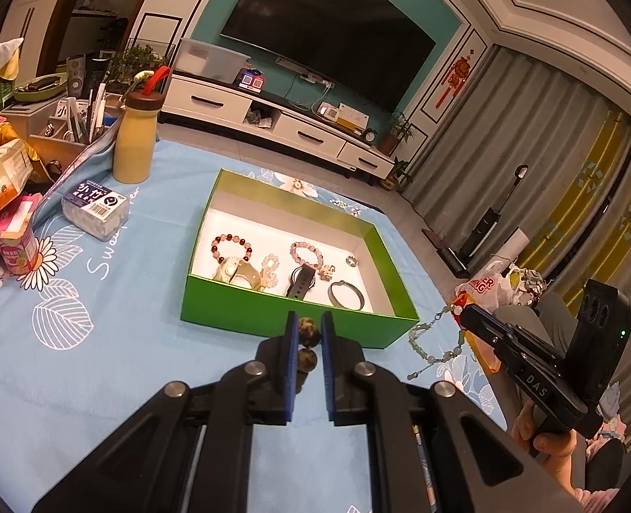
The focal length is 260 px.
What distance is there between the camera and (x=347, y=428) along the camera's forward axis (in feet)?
0.772

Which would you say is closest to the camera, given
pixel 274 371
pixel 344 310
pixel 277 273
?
pixel 274 371

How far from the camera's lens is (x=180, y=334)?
0.735 ft

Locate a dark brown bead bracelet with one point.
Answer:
(308, 332)

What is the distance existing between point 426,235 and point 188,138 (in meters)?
2.157

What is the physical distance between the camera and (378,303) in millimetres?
390

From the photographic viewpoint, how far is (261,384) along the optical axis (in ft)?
0.248

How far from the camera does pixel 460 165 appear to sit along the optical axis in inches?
89.95

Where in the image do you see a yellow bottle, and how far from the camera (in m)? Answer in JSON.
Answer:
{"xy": [136, 143], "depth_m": 0.288}

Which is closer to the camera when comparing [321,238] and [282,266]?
[282,266]

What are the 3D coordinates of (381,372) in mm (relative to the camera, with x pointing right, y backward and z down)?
(22, -77, 38)

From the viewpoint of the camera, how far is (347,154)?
6.908 feet

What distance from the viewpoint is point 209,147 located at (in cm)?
148.9

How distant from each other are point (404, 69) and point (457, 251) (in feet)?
5.908

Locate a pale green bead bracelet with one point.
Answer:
(433,341)

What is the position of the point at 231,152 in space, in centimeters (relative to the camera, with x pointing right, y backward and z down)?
(-55.8, -157.3, -69.1)

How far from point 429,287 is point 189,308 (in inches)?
20.22

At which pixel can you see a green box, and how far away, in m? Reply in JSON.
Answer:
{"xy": [266, 312], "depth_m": 0.240}

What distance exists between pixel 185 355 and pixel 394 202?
2.571 metres

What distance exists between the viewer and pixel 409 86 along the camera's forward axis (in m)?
2.029

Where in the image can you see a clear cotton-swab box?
[95,211]

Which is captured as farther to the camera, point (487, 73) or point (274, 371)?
point (487, 73)
